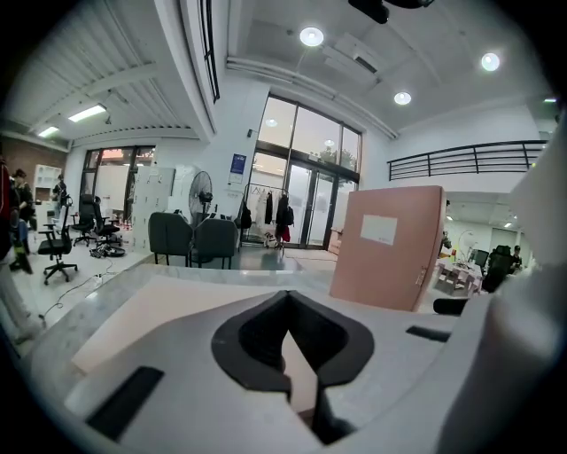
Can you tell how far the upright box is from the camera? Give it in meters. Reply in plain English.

Roughly 0.24 m.

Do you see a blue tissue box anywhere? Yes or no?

no

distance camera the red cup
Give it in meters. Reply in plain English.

I don't see a red cup.

